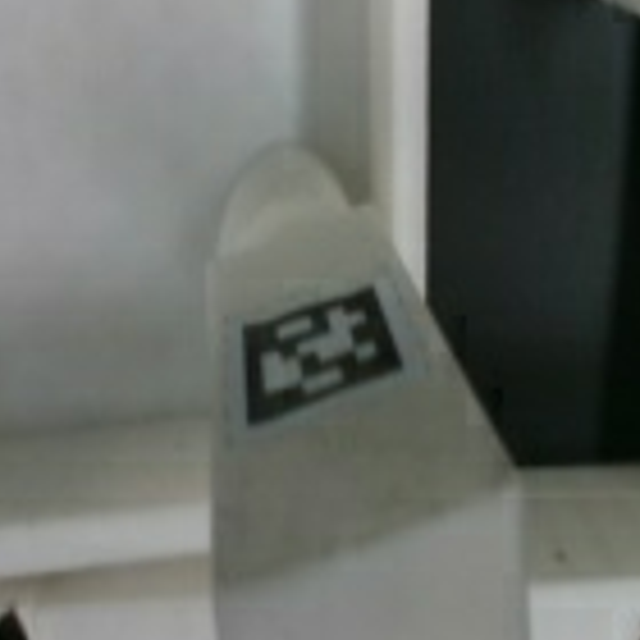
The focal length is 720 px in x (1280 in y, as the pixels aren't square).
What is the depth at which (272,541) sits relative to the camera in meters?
0.075

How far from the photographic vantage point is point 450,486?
0.075 meters

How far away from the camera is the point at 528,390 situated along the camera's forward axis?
7.19 inches

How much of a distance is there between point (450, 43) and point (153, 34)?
0.217 feet

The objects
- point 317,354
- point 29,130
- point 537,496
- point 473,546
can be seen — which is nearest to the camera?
point 473,546

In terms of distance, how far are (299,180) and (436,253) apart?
1.43 inches

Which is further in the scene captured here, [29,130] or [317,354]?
[29,130]

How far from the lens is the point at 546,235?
175 millimetres

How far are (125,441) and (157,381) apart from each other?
1.1 centimetres

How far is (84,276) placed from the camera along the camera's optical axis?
0.163 m

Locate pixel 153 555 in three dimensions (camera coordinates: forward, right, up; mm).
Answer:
(154, -36, -28)

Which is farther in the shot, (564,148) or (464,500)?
(564,148)

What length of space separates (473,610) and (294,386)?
3.2cm

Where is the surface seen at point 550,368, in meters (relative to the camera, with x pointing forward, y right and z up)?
(0.182, 0.057, -0.007)

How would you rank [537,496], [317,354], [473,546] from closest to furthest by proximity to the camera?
[473,546] → [317,354] → [537,496]

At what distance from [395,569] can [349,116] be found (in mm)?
99

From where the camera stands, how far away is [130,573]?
155 mm

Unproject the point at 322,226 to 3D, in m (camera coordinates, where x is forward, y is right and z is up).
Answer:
(0.138, 0.000, 0.010)

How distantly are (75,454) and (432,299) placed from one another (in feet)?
0.285

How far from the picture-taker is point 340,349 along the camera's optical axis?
0.333 ft

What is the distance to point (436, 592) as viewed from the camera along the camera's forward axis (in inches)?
2.88

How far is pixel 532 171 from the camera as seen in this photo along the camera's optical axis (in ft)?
0.564
